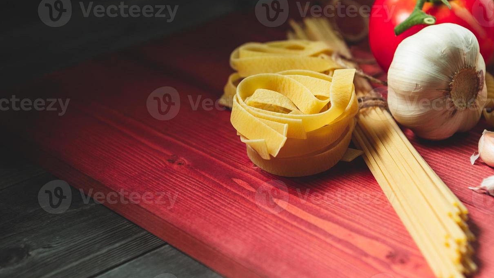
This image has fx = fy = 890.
* **the yellow egg pasta ribbon at column 296, row 119 distance from lens:** 17 inches
* **the bundle of spaghetti at column 409, row 181 distance from lens:** 17 inches
